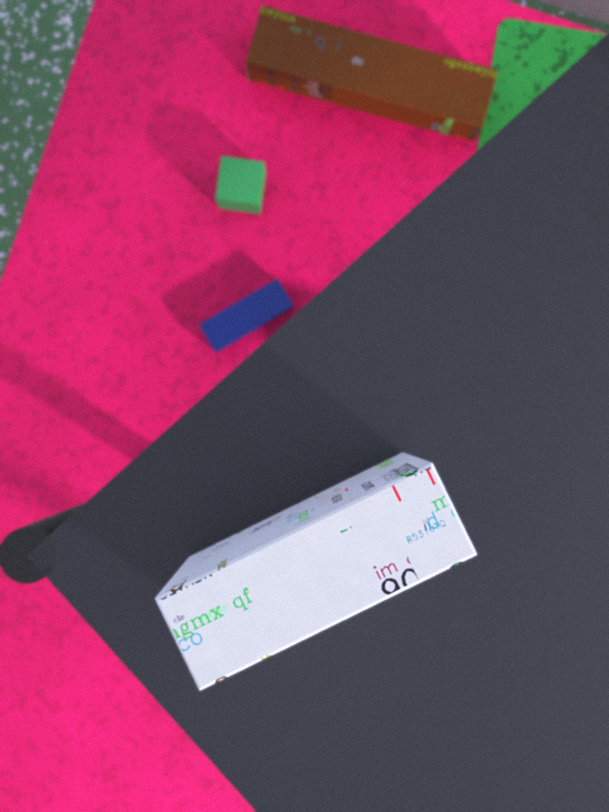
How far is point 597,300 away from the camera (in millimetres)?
316

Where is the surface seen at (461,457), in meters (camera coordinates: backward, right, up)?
(-0.315, 0.055, -0.018)

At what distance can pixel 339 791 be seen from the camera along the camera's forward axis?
0.314 m

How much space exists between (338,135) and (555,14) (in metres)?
0.815

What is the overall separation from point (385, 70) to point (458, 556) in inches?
21.08

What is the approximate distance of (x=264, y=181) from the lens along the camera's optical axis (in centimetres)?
71.8

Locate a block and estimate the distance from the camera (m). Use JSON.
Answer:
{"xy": [240, 185], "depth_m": 0.690}

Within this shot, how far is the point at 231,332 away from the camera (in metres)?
0.703

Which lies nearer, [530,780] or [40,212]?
[530,780]

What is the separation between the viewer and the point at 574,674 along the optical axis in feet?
1.031

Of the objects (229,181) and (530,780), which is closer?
(530,780)

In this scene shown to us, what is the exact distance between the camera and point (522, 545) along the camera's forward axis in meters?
0.315

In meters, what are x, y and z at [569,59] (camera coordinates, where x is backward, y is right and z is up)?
(-0.725, 0.214, 0.280)

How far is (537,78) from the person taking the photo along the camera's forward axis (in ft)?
2.377

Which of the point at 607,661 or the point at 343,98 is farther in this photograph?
the point at 343,98

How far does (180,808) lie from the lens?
2.353 feet

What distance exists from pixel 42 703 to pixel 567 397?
0.559 meters

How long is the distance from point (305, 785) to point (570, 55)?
24.52 inches
